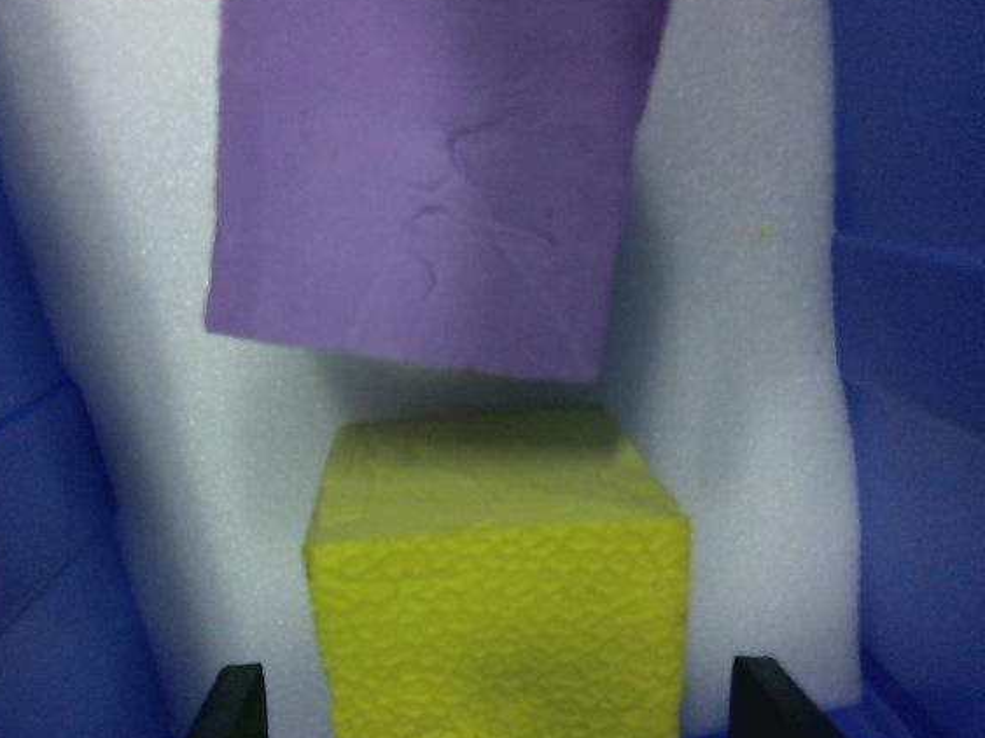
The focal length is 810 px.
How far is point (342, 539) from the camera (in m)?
0.136
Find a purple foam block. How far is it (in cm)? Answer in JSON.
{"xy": [434, 168], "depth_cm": 11.6}
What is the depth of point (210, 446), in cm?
19.6
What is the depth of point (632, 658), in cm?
14.1
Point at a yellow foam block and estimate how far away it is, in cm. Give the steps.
Pixel: (499, 639)
Edge pixels: (314, 610), (686, 610)
Apparent size = 686 - 314 = 372 px
Actual size: about 6.4 cm
Distance = focal length * actual size / apparent size = 810 * 6.4 / 372 = 13.9 cm
